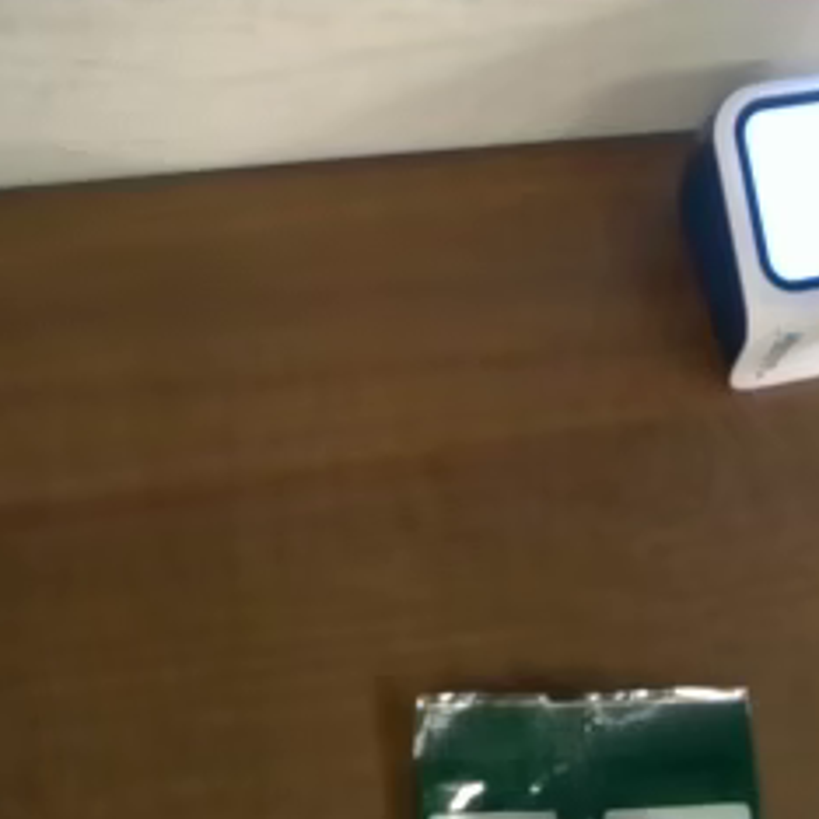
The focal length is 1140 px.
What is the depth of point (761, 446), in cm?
53.0
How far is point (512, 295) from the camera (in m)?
0.545
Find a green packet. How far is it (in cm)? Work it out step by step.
Pixel: (586, 792)
Edges: (421, 808), (754, 808)
Size in the image = 754 − 421 = 333 px
Physical size ≈ 13.5 cm
Depth = focal length × physical size / size in the image = 1140 × 13.5 / 333 = 46.2 cm
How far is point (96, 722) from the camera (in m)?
0.448
